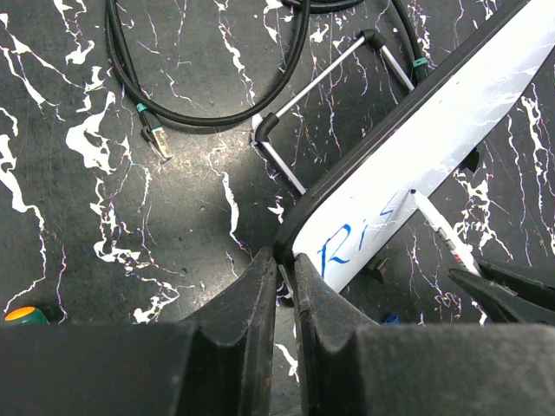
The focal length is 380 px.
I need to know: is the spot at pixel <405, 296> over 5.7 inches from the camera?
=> yes
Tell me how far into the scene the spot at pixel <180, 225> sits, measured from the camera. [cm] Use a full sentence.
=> Seen from the camera, the spot at pixel <180, 225> lies at a depth of 29.0 centimeters.
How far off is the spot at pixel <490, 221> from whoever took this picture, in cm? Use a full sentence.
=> The range from the camera to the spot at pixel <490, 221> is 39.0 centimeters.
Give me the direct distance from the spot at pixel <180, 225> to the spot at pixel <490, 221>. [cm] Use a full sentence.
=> The straight-line distance between the spot at pixel <180, 225> and the spot at pixel <490, 221> is 31.7 centimeters.
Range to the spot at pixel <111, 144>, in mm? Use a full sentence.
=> The spot at pixel <111, 144> is at a depth of 275 millimeters.
